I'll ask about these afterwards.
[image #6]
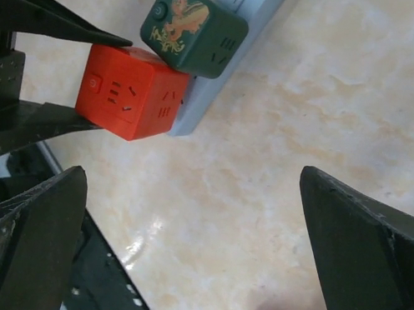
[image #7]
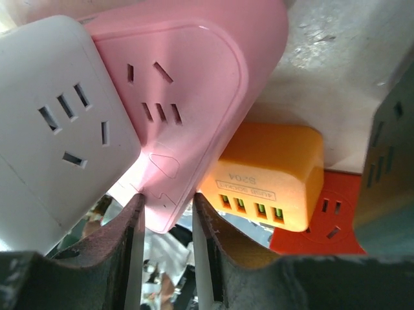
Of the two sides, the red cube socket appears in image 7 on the right.
